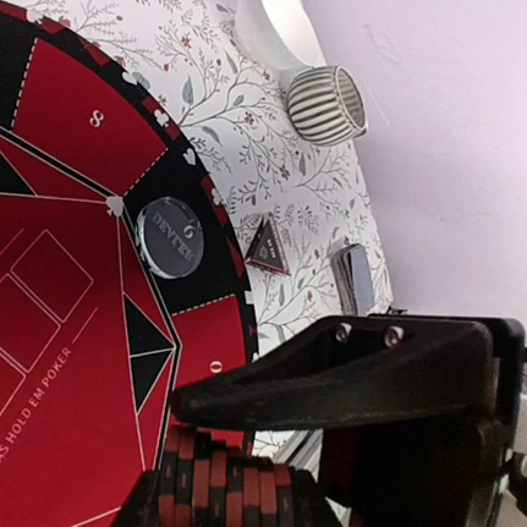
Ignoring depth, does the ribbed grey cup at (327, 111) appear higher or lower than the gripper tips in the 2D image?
Higher.
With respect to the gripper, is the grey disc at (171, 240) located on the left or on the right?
Left.
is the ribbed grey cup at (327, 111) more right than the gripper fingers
Yep.
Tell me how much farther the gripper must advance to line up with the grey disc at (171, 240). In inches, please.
8.7 inches.
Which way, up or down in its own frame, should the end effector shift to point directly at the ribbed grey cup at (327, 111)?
Up.
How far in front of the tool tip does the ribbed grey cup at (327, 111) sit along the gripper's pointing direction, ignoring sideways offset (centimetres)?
42.2 centimetres.
